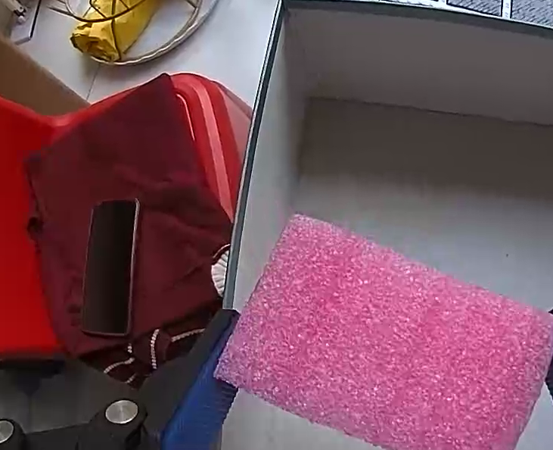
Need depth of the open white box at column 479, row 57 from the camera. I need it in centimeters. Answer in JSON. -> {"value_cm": 17.8}
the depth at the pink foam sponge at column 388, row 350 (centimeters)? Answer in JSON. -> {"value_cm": 9.3}
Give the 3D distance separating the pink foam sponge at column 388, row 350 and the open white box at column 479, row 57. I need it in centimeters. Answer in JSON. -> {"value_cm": 14.5}
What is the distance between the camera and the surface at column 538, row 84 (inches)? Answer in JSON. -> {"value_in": 7.3}
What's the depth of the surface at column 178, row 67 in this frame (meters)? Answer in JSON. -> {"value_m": 0.927}
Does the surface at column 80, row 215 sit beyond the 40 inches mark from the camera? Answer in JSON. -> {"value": false}
